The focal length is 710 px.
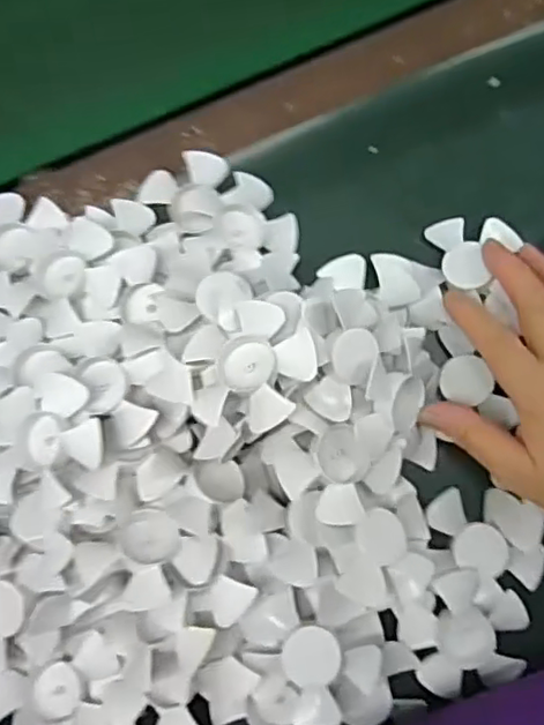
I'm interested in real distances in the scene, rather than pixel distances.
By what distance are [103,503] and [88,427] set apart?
4.6 centimetres

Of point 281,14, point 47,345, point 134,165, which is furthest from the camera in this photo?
point 281,14

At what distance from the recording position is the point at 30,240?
0.436 meters

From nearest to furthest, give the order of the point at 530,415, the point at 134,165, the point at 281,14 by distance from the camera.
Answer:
the point at 530,415 < the point at 134,165 < the point at 281,14

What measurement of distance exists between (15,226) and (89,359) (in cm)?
10.6

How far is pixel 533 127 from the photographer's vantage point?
446mm

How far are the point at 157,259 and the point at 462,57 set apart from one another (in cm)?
23.3

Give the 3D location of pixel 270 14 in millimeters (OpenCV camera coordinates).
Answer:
(-1, -298, 597)

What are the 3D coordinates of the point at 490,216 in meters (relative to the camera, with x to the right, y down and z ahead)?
(0.136, -0.091, 0.433)

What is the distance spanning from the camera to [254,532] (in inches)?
15.84

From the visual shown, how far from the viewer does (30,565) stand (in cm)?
39.2

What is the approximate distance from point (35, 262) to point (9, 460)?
117 millimetres

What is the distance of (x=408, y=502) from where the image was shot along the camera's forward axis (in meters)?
0.408

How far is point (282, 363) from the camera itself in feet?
1.204

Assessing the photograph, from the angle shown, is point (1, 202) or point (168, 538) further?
point (1, 202)

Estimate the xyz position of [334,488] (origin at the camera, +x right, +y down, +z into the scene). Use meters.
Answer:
(0.033, 0.067, 0.383)

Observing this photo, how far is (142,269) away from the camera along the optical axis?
0.416 m

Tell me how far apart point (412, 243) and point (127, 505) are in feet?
0.752

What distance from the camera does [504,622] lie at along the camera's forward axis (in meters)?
0.399

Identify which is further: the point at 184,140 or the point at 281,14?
the point at 281,14

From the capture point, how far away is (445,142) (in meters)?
0.441

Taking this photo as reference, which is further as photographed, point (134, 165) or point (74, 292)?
point (134, 165)

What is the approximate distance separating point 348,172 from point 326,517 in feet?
0.703
